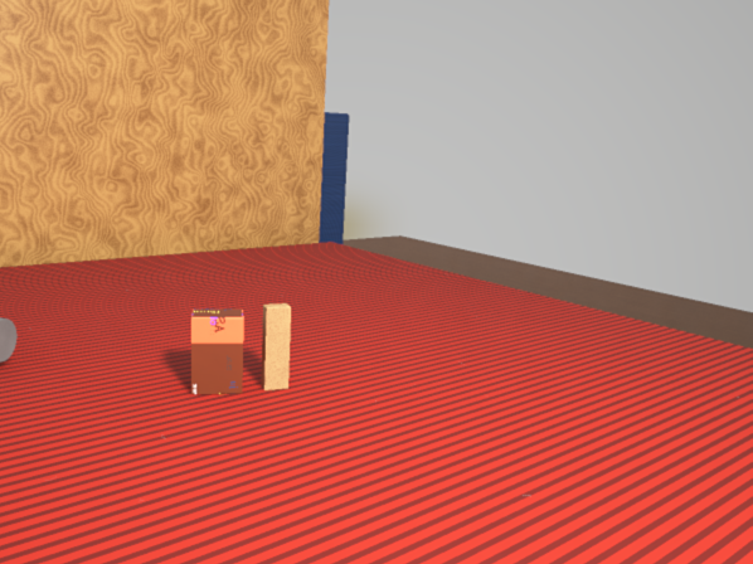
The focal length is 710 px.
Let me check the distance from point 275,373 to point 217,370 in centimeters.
4.0
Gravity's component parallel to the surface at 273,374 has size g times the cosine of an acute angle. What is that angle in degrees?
0
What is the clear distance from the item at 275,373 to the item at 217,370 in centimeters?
1.3
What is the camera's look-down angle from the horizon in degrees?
12
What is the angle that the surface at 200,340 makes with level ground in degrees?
90
